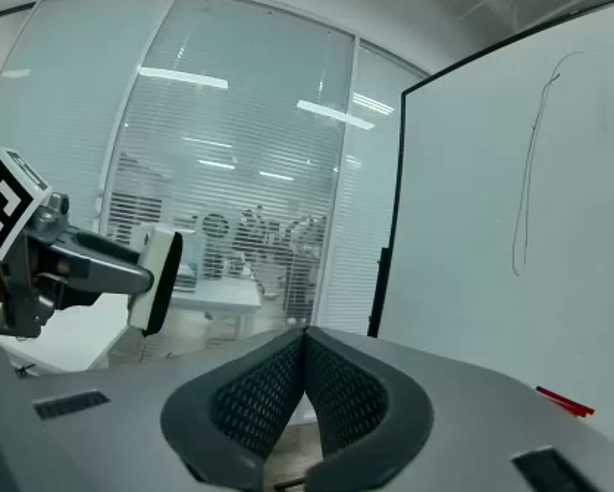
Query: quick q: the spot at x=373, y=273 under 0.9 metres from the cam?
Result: No.
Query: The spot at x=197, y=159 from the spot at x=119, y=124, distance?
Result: 0.397 metres.
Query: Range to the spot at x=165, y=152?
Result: 0.798 metres.
